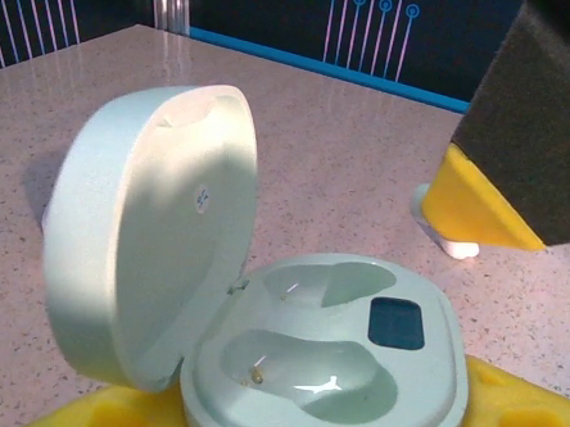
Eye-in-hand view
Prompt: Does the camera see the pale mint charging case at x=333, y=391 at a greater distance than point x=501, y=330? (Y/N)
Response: N

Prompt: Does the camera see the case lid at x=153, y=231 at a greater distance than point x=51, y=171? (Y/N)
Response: N

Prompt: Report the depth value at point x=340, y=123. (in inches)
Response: 21.4

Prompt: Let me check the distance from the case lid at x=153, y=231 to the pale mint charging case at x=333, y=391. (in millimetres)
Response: 36

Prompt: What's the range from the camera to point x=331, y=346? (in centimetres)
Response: 7.1

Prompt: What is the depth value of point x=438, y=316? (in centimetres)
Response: 7.8

